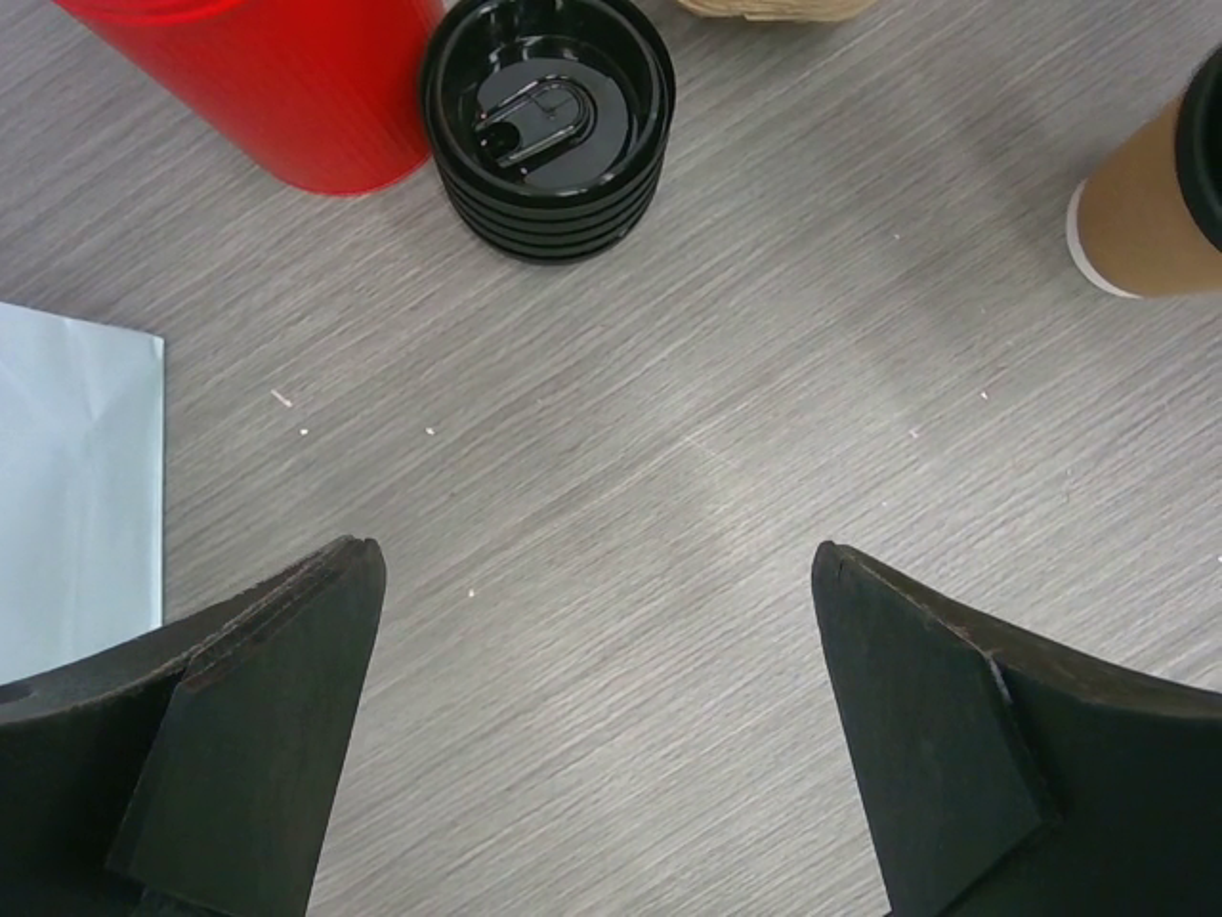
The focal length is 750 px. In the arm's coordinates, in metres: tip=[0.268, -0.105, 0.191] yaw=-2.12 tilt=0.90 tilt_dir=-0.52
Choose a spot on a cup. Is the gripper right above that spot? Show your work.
Cup: at (1142, 228)
Spot straight below the gripper: (613, 513)
Offset right in the image ≈ 0.193 m
Offset up in the image ≈ 0.105 m
Image right, in the arm's axes = (cos(yaw), sin(yaw)) = (cos(-2.12), sin(-2.12)) = (-0.522, -0.853)
Image up, in the arm's axes = (-sin(yaw), cos(yaw)) = (0.853, -0.522)
Move = offset right * image right + offset up * image up = 0.193 * (-0.522, -0.853) + 0.105 * (0.853, -0.522) = (-0.011, -0.219) m
New position = tip + move = (0.268, -0.105) + (-0.011, -0.219) = (0.257, -0.324) m
Distance to move = sqrt((-0.011)^2 + (-0.219)^2) = 0.219 m
Lined up (within 0.02 m)? 0.219 >= 0.02, so no
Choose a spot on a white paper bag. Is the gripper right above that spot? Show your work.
White paper bag: at (83, 383)
Spot straight below the gripper: (613, 513)
Offset right in the image ≈ -0.195 m
Offset up in the image ≈ 0.051 m
Image right, in the arm's axes = (cos(yaw), sin(yaw)) = (cos(-2.12), sin(-2.12)) = (-0.522, -0.853)
Image up, in the arm's axes = (-sin(yaw), cos(yaw)) = (0.853, -0.522)
Move = offset right * image right + offset up * image up = -0.195 * (-0.522, -0.853) + 0.051 * (0.853, -0.522) = (0.145, 0.140) m
New position = tip + move = (0.268, -0.105) + (0.145, 0.140) = (0.413, 0.035) m
Distance to move = sqrt(0.145^2 + 0.140^2) = 0.202 m
Lined up (within 0.02 m)? 0.202 >= 0.02, so no
